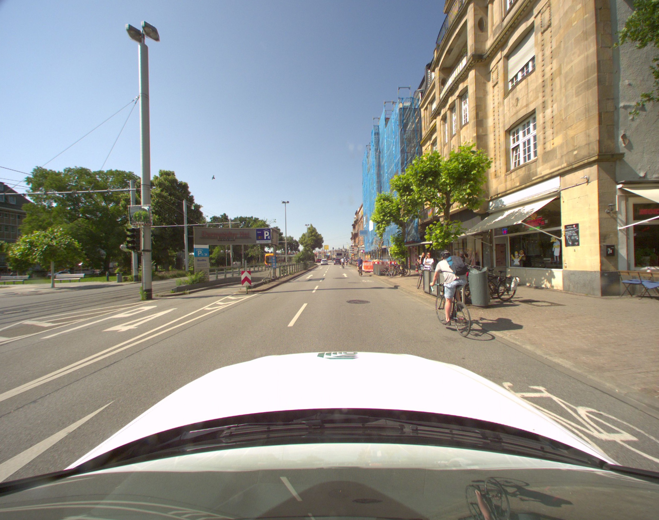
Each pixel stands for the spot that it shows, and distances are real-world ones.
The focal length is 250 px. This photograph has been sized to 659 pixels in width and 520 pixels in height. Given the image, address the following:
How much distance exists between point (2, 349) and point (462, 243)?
20350mm

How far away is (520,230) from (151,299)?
1900 cm

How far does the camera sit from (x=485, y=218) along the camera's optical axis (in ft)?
41.8

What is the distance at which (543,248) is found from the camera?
1298cm

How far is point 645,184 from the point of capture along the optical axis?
757 centimetres

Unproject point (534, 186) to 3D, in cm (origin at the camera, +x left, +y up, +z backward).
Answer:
(-810, 287, -997)

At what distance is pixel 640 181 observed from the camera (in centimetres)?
766

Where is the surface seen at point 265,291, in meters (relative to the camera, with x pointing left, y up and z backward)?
(3.72, -1.74, -13.26)

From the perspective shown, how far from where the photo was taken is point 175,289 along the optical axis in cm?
1663

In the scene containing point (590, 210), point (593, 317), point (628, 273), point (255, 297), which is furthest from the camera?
point (255, 297)

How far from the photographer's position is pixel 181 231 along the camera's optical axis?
35263mm

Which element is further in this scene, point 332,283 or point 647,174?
point 332,283

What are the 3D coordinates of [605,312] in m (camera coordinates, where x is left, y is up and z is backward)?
(-6.15, -1.21, -5.58)

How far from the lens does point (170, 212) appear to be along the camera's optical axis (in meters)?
33.5

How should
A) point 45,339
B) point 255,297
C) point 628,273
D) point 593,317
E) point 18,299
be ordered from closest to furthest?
point 593,317
point 45,339
point 628,273
point 255,297
point 18,299

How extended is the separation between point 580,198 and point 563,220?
899mm

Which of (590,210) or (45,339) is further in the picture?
(590,210)

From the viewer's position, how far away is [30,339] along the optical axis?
582 centimetres

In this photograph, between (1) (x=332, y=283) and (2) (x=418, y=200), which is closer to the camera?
(2) (x=418, y=200)

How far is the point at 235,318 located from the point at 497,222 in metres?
11.3

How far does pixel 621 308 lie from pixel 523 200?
19.5 ft

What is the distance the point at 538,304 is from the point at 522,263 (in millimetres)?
7076

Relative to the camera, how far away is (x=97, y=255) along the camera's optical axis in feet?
133
